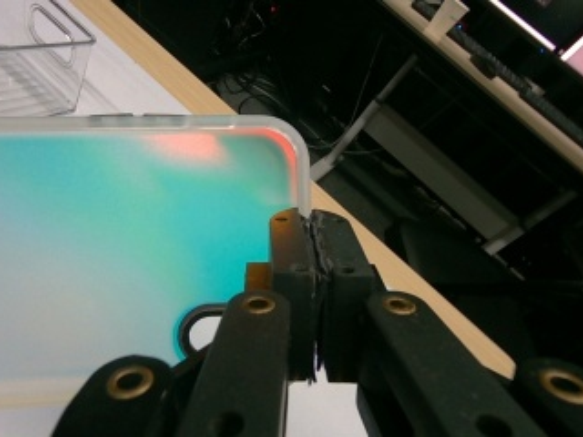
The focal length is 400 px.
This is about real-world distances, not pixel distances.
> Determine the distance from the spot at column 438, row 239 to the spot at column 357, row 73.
1.08 m
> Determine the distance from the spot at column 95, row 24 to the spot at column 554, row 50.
1.39 m
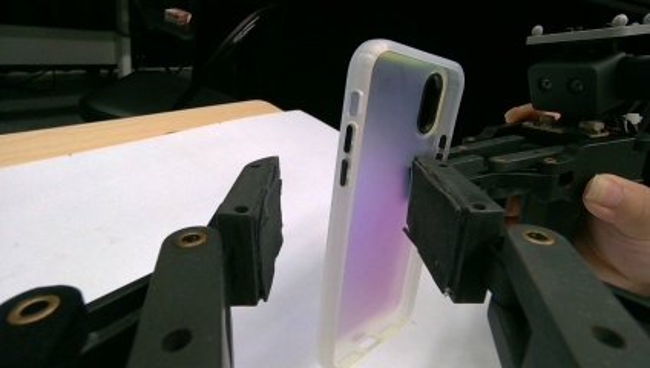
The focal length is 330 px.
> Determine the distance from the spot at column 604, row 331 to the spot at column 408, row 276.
0.15 m
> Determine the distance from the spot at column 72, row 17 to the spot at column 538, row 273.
1.96 m
